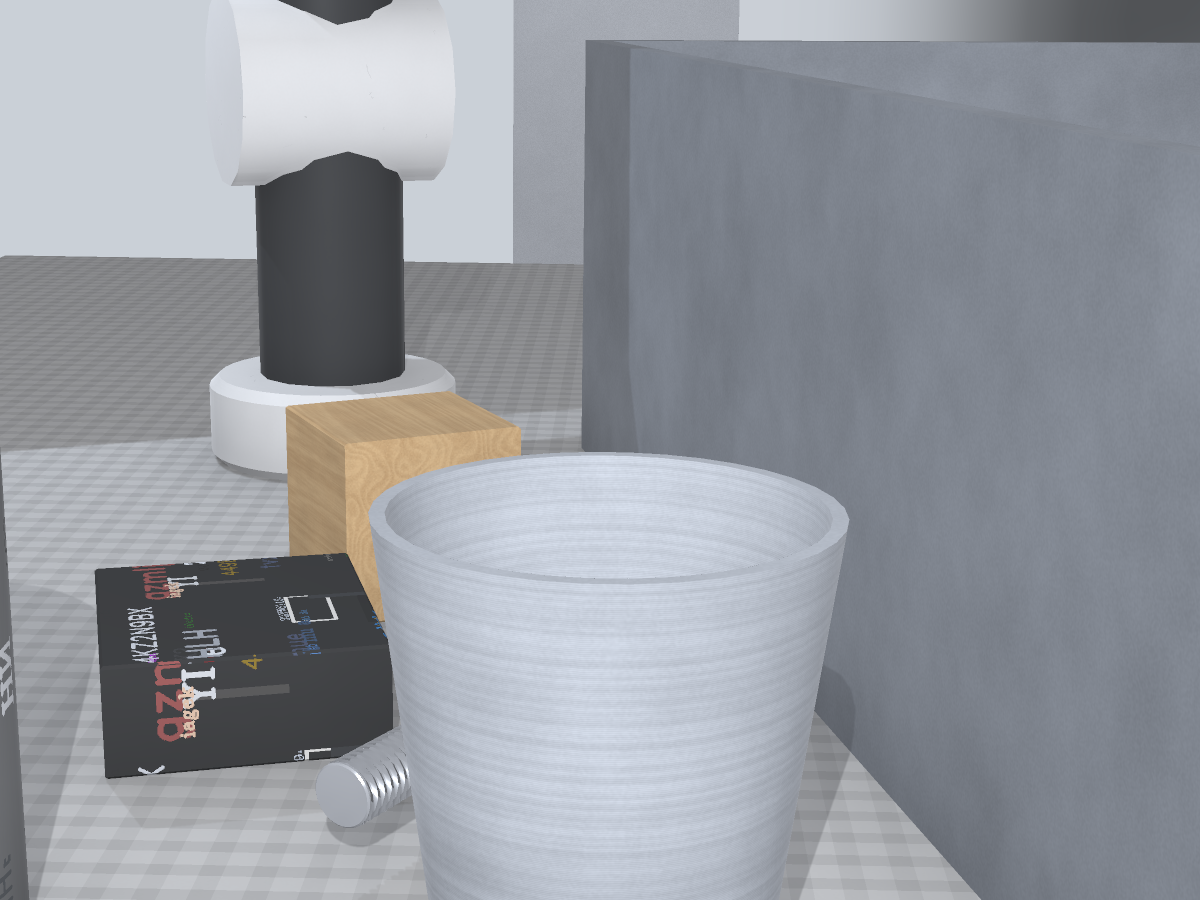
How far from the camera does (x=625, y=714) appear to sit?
328 mm

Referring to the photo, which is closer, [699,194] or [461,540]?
[461,540]

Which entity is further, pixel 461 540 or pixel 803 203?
pixel 803 203

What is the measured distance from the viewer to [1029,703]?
402 mm

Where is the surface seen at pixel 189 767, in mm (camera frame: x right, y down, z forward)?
(-104, 80, 492)

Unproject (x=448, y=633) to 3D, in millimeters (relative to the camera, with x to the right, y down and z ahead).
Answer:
(-26, 32, 334)

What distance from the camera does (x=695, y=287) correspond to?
0.640 m

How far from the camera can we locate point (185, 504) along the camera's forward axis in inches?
28.88

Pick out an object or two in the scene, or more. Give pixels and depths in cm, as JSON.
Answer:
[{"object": "box", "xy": [238, 664], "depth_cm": 48.9}]

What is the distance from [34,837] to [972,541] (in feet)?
0.746

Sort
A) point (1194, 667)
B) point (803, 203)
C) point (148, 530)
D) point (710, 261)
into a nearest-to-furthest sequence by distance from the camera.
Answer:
1. point (1194, 667)
2. point (803, 203)
3. point (710, 261)
4. point (148, 530)

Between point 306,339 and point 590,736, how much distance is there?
1.528 ft

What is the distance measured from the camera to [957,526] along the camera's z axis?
1.427ft

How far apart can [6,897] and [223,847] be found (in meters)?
0.065

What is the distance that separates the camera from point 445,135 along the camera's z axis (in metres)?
0.762

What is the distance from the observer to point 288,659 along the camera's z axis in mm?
492

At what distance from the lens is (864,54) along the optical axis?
80.5cm

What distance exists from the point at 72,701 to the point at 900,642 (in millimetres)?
230
